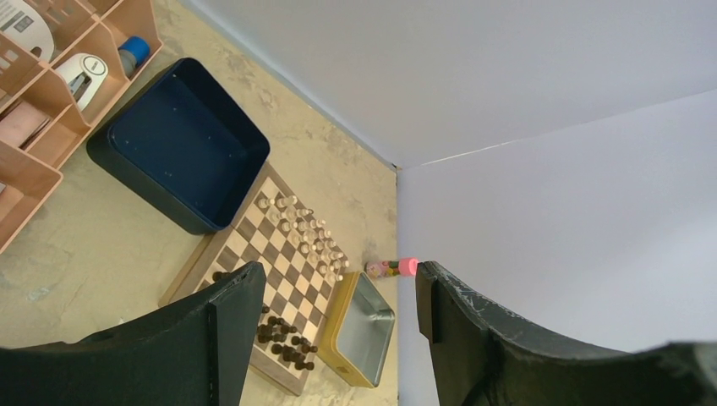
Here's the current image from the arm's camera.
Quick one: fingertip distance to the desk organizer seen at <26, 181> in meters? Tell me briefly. Around 0.365m, I'd say.
